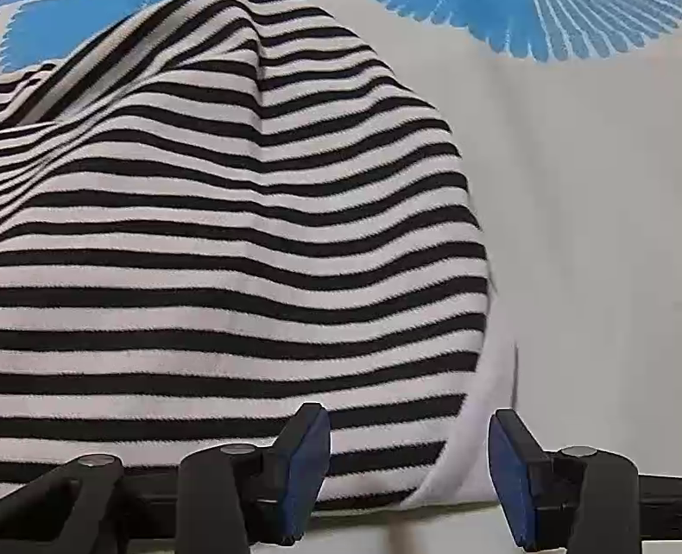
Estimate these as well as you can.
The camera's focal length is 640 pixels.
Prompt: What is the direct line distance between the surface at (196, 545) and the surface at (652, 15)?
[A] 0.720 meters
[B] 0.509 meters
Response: [B] 0.509 meters

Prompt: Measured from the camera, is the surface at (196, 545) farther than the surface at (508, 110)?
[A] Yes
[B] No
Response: [B] No

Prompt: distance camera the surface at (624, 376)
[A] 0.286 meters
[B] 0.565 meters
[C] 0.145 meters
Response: [A] 0.286 meters

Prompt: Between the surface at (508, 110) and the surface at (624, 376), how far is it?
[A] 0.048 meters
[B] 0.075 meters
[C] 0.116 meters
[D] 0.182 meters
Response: [D] 0.182 meters

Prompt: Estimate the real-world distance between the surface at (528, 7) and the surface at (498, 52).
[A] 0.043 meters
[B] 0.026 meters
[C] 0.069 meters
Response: [C] 0.069 meters

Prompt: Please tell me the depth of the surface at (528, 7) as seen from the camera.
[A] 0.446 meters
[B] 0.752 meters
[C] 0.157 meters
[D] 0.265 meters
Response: [A] 0.446 meters

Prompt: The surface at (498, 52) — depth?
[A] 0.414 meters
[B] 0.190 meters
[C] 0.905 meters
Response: [A] 0.414 meters

